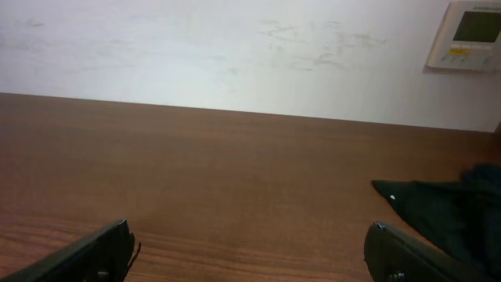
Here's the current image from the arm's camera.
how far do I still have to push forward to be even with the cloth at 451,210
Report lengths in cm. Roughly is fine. 20
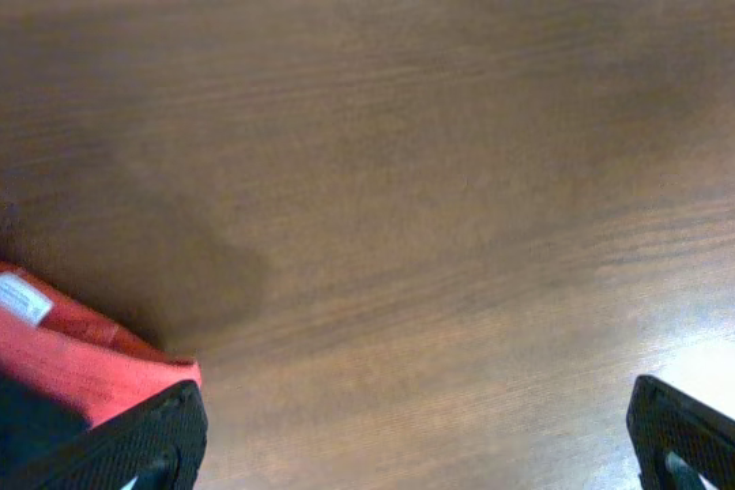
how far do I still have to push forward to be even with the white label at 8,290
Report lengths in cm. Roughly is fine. 12
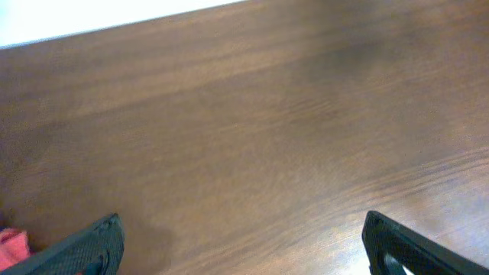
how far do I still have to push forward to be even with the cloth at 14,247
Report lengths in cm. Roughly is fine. 11
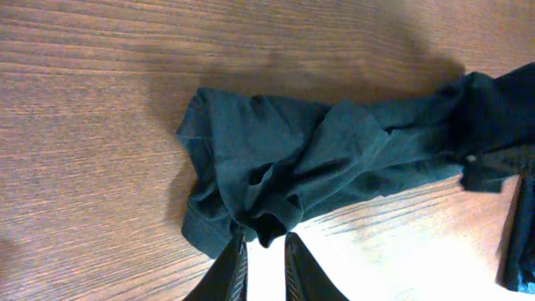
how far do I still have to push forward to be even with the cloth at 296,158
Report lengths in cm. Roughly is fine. 12
